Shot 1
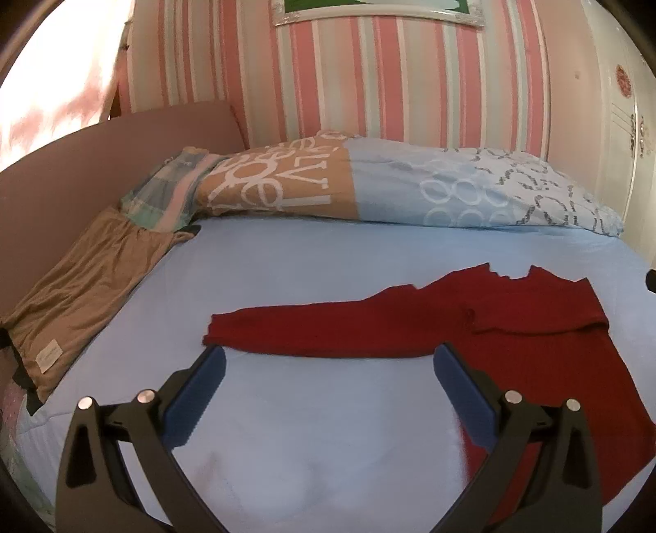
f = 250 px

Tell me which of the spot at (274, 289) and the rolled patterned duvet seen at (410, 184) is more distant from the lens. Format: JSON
{"value": "rolled patterned duvet seen at (410, 184)"}
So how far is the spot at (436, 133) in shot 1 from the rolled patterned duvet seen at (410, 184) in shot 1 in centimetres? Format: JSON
{"value_cm": 101.6}
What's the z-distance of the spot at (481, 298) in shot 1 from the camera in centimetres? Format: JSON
{"value_cm": 40.1}
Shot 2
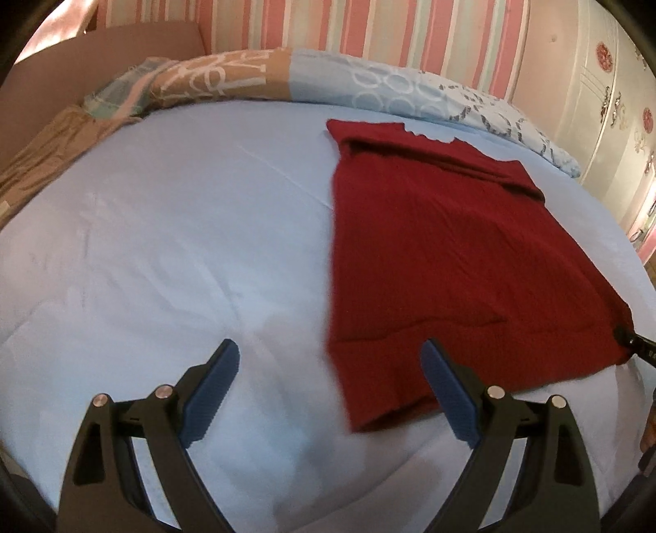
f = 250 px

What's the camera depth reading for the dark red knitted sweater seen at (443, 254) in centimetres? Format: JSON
{"value_cm": 19.6}
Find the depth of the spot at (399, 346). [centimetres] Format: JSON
{"value_cm": 13.7}
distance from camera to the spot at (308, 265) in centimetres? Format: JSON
{"value_cm": 19.1}
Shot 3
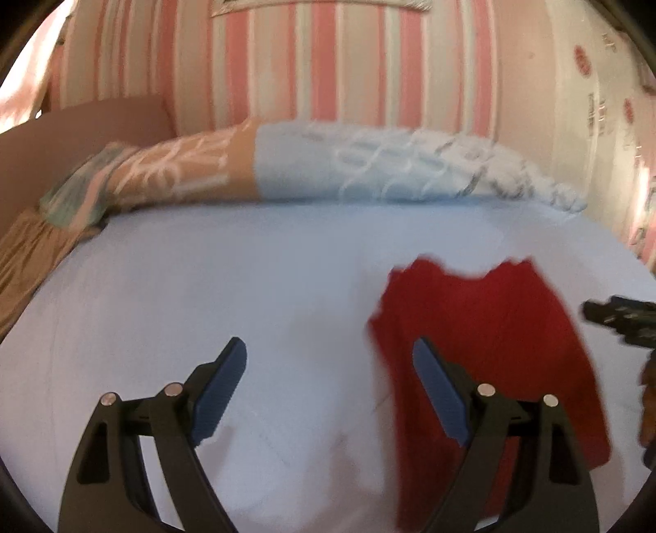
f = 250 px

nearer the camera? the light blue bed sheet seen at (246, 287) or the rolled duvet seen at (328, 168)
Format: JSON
{"value": "light blue bed sheet"}
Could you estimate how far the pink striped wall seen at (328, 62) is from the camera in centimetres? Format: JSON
{"value_cm": 109.8}
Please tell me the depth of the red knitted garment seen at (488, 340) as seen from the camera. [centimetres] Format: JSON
{"value_cm": 21.9}
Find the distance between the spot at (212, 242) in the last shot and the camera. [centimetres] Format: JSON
{"value_cm": 43.0}
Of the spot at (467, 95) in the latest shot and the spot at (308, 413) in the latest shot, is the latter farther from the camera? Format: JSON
{"value": false}
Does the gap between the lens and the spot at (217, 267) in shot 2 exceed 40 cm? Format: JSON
{"value": false}
